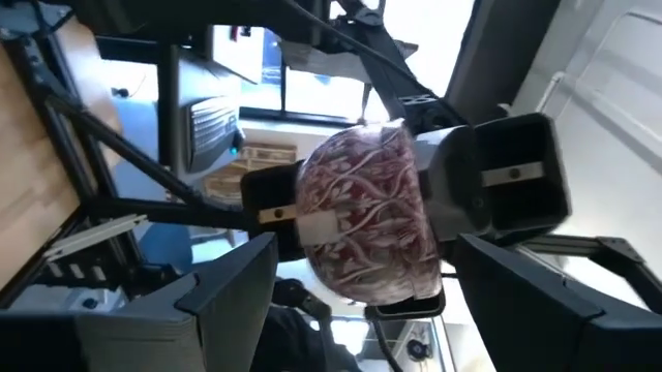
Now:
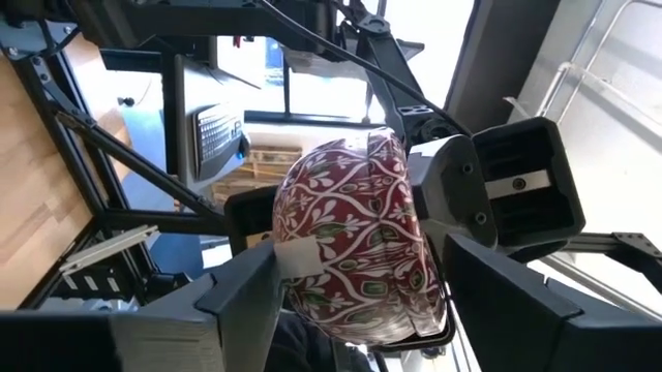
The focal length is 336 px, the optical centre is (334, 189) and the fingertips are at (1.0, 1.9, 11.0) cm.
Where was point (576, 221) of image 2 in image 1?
[564, 210]
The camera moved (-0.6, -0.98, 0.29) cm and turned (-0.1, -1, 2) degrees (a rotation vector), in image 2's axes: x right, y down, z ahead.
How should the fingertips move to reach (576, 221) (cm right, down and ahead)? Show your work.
Match in image 1: (564, 210)
Lens distortion: small
Corrected for the turn = (564, 210) rotated by (0.1, 1, -2) degrees = (573, 201)
Parallax in y = 201 − 221 = -20 px
Pixels from centre = 201 − 189 = 12 px
Depth = (focal length × move down − pixels from centre × move ahead) / parallax = (336 × (-0.98) − 12 × 0.29) / (-20) = (-329.28 − 3.48) / (-20) = -332.76 / (-20) = 16.6 cm
Right of the camera = (x − centre x) × depth / focal length = (576 − 334) × 16.6 / 336 = 12.0 cm
Down from the camera = (y − centre y) × depth / focal length = (221 − 189) × 16.6 / 336 = 1.6 cm
Offset = (right, down, depth) − fingertips = (12.0, 1.6, 16.6) − (1.0, 1.9, 11.0) = (11.0, -0.3, 5.6) cm
Would the fingertips close on that exact spot? no
